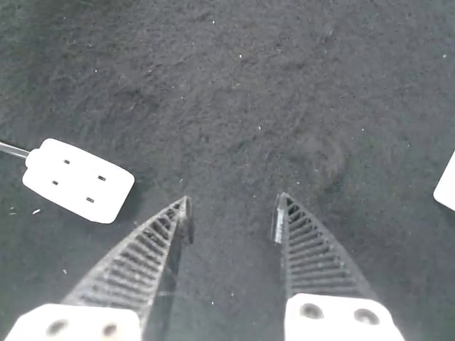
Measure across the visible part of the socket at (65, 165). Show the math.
Actual size ≈ 3.0 cm
Endpoints: (48, 200), (75, 146)
Size in pixels = √((75 − 48)² + (200 − 146)²) = 60 px
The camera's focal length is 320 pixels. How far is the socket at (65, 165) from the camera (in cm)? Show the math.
Distance from the camera = focal length × actual size ÷ size in pixels = 320 × 3.0 ÷ 60 = 16.0 cm
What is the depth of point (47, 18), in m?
0.200
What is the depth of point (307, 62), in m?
0.191
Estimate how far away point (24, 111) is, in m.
0.190
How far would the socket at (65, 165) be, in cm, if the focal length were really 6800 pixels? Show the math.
Distance from the camera = focal length × actual size ÷ size in pixels = 6800 × 3.0 ÷ 60 = 340.0 cm
